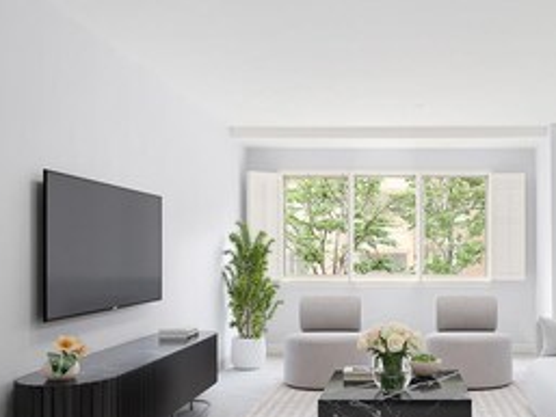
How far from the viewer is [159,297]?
569 centimetres

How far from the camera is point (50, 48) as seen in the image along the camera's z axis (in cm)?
434

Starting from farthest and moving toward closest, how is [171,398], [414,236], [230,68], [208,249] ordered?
[414,236], [208,249], [230,68], [171,398]

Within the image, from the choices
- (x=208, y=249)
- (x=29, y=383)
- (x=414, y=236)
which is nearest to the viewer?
(x=29, y=383)

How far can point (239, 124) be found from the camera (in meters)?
7.91

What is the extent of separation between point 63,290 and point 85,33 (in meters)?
1.54

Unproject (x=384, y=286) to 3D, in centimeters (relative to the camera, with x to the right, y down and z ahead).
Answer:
(125, 91, 876)

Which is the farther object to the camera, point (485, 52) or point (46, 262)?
point (485, 52)

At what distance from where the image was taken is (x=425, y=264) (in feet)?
28.8

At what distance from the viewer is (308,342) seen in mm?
6517

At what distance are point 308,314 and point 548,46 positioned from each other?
11.2 feet

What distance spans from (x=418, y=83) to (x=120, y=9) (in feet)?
7.79

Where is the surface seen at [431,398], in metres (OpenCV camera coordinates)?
(0.85, 1.06, 4.09)

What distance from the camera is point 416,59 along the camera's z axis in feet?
16.8

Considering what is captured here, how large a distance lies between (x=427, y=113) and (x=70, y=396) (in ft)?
14.7

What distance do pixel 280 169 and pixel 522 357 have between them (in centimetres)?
356

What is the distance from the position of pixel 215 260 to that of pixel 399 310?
2364 mm

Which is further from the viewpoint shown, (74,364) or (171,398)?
(171,398)

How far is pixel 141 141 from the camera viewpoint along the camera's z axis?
5.64 meters

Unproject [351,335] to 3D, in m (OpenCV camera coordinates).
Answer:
(0.64, 1.10, 6.45)

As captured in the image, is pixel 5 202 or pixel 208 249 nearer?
pixel 5 202

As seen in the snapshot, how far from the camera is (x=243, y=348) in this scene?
25.3ft

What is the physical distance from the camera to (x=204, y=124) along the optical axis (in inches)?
287
